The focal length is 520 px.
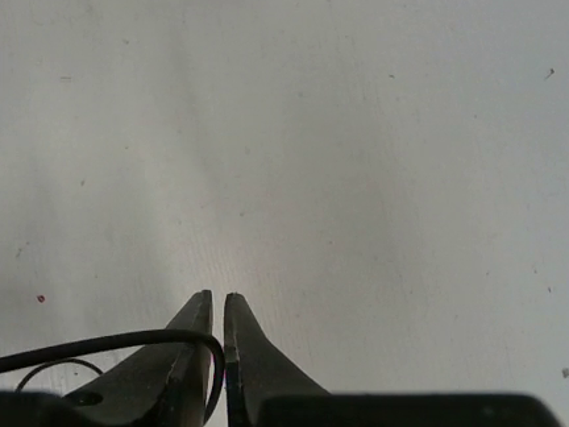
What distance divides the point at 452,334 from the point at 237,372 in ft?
0.915

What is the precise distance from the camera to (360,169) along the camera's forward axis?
34.3 cm

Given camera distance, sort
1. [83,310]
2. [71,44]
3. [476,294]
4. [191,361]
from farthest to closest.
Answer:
[476,294] > [71,44] > [83,310] > [191,361]

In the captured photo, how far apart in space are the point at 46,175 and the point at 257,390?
0.887ft

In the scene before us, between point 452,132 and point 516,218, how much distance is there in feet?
0.236

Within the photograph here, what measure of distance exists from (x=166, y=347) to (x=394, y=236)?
259mm

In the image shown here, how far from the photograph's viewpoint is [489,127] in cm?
36.6

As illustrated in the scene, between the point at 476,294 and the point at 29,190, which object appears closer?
the point at 29,190

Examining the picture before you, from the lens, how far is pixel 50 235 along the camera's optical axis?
0.299 meters

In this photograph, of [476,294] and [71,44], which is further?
[476,294]

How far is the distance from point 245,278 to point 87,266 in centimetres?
9.6

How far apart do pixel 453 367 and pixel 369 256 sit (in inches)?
3.51

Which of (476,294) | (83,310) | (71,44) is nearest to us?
(83,310)

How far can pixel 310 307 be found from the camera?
0.322 m

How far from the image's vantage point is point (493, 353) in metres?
0.340

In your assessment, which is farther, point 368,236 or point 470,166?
point 470,166

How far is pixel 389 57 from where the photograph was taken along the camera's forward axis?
361mm

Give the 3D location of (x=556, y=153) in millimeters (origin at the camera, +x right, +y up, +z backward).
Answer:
(186, 41, -373)

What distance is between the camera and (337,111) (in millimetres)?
347

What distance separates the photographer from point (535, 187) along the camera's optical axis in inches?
14.39

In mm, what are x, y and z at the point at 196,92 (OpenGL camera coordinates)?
(-56, 77, -331)

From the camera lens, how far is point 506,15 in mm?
384

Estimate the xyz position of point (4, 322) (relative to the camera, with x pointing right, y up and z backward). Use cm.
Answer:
(-16.4, -6.3, -28.5)
